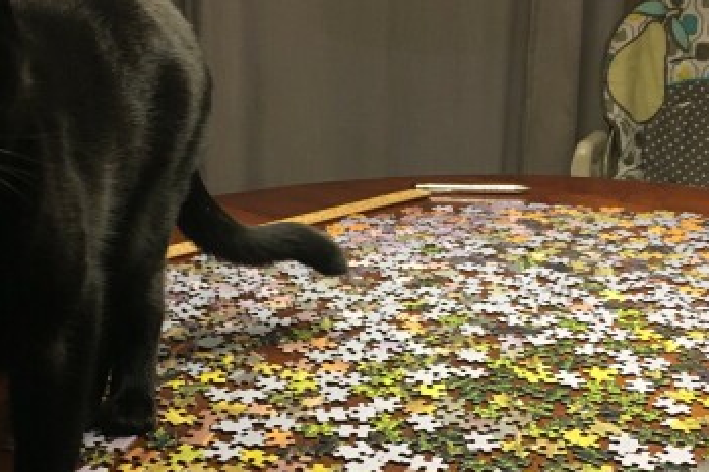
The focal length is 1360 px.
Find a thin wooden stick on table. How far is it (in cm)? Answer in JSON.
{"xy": [324, 214], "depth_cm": 134.5}
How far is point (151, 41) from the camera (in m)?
0.993
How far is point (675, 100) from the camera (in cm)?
174.2
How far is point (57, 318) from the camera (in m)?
0.827
